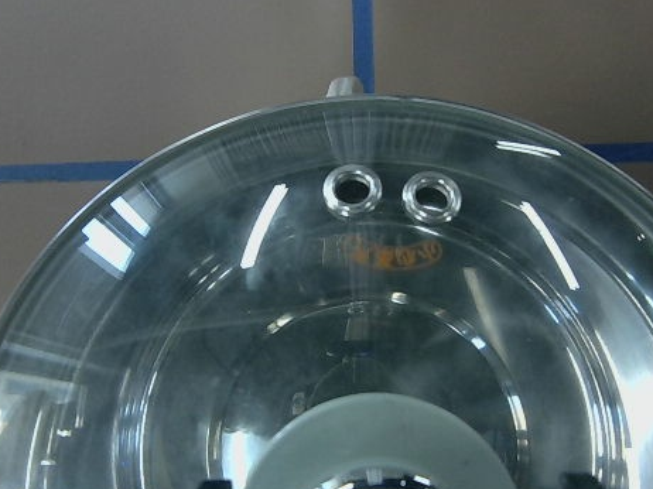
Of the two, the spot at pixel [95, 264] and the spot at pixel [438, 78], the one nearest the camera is the spot at pixel [95, 264].
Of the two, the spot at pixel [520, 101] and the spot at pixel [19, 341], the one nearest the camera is the spot at pixel [19, 341].
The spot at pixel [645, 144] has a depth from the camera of 32.3cm.
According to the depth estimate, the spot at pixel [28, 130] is 33.9cm from the camera.
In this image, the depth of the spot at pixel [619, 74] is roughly 32.7cm.
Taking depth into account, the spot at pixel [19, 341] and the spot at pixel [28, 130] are 18.1cm apart.
